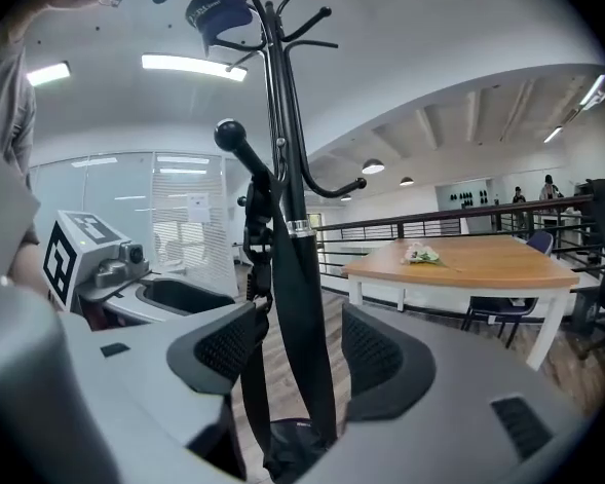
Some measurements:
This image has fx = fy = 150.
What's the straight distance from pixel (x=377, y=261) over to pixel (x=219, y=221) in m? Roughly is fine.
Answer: 2.3
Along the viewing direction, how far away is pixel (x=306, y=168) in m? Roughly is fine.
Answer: 0.2
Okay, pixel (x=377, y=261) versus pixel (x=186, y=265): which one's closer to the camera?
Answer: pixel (x=377, y=261)
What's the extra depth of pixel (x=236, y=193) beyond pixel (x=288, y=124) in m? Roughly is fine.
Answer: 2.5
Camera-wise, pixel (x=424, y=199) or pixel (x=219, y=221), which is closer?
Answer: pixel (x=219, y=221)
